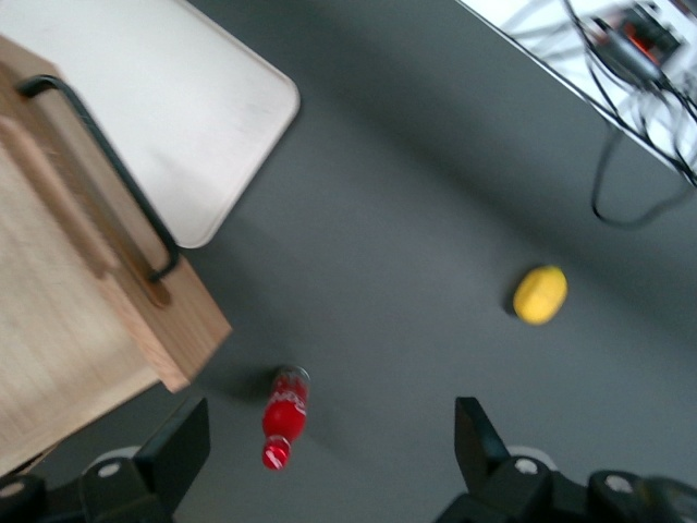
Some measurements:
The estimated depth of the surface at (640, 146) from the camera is 60cm.
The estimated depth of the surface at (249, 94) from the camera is 55cm.
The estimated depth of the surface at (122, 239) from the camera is 31cm.
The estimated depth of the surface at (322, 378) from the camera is 62cm.
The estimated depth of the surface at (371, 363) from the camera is 62cm.
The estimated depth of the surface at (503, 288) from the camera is 62cm.
